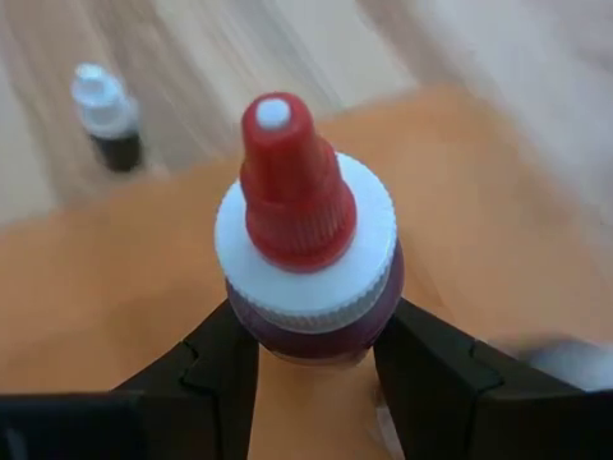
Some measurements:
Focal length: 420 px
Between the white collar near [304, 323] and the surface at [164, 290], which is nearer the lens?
white collar near [304, 323]

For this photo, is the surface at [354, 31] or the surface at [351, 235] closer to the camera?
surface at [351, 235]

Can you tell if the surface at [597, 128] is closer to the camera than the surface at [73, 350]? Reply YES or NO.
NO.

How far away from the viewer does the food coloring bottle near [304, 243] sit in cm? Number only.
6.1

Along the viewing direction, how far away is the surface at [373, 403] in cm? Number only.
15.4

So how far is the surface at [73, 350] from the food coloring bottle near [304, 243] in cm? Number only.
12.0

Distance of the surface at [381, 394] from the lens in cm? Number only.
15.6

